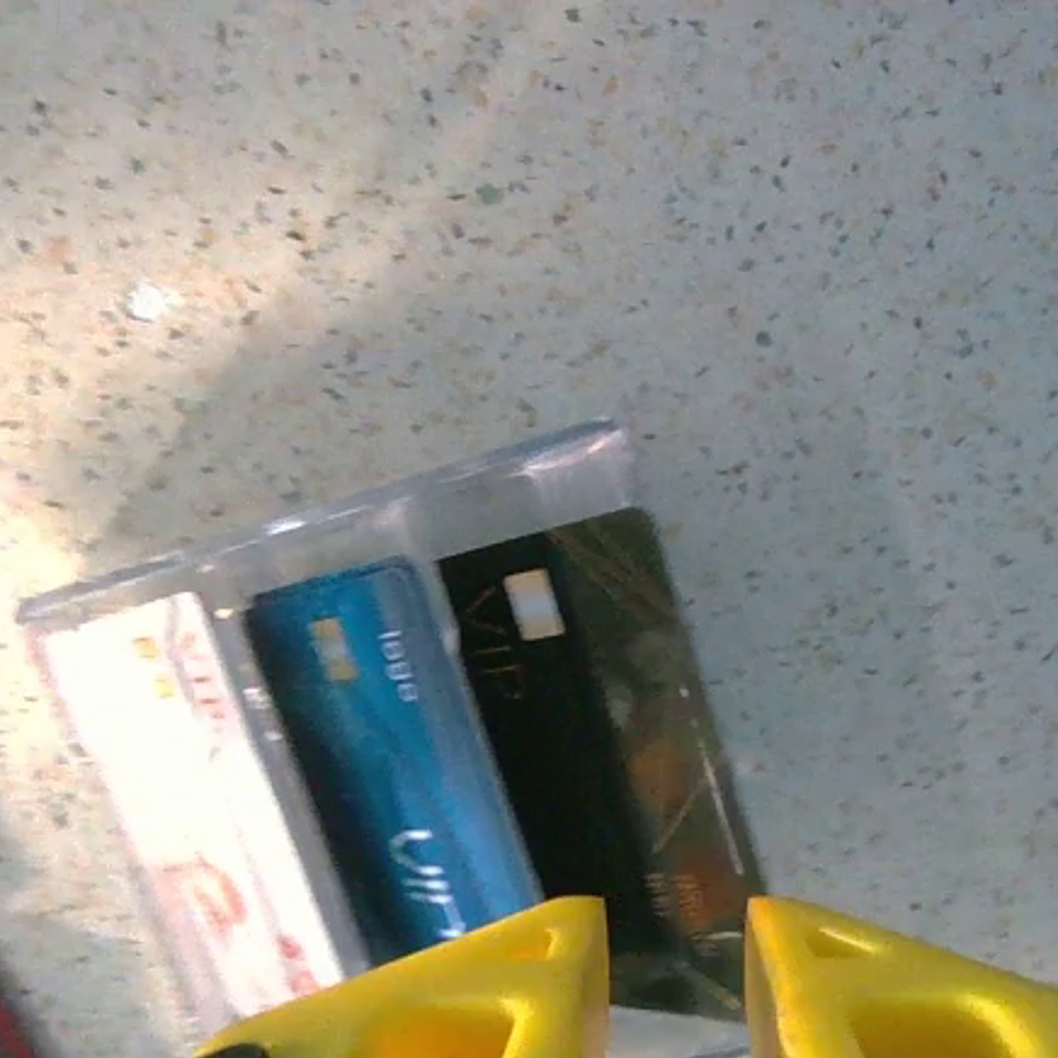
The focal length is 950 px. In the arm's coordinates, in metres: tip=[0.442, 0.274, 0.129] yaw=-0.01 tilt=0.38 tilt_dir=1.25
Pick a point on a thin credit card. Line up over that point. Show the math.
Thin credit card: pixel (372, 702)
Going straight down, the gripper lands at: (608, 703)
Error right in the picture ≈ -0.041 m
Error up in the picture ≈ 0.011 m
Picture right, in the arm's axes = (cos(yaw), sin(yaw)) = (cos(-0.01), sin(-0.01)) = (1.000, -0.010)
Picture up, in the arm's axes = (-sin(yaw), cos(yaw)) = (0.010, 1.000)
Move = error right · picture right + error up · picture up = -0.041 · (1.000, -0.010) + 0.011 · (0.010, 1.000) = (-0.041, 0.011) m
New position = tip + move = (0.442, 0.274) + (-0.041, 0.011) = (0.401, 0.285) m
Length of the move = √((-0.041)² + 0.011²) = 0.042 m
Lined up before the move (within 0.02 m)? 0.042 ≥ 0.02, so no
